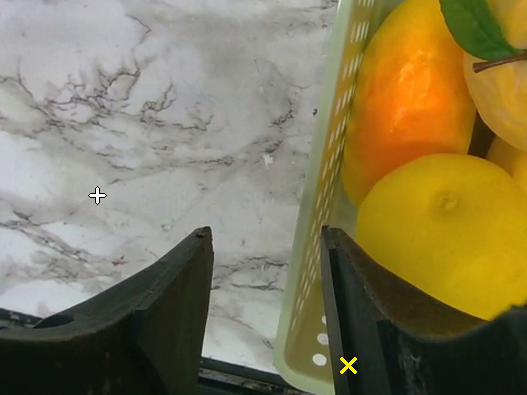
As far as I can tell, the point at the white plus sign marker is 33 cm from the camera.
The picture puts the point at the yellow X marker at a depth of 10 cm.
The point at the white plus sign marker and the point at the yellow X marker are 27 cm apart.
